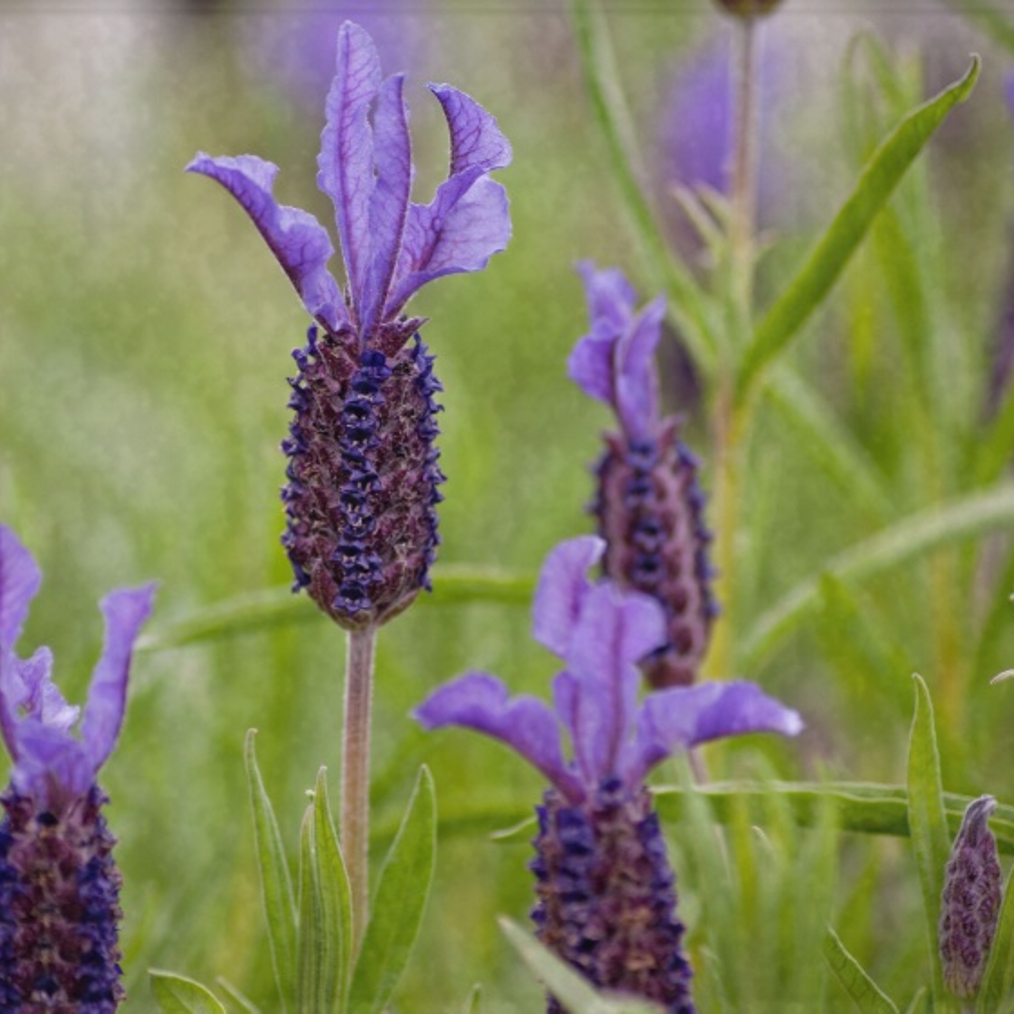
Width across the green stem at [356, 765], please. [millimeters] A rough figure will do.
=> about 2 millimetres
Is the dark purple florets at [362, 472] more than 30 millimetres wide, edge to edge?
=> no
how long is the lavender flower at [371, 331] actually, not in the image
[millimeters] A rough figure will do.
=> about 52 millimetres
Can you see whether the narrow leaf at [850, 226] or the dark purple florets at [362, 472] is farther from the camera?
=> the narrow leaf
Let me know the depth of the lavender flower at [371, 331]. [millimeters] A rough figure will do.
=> about 223 millimetres
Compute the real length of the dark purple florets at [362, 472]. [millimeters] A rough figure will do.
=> about 25 millimetres
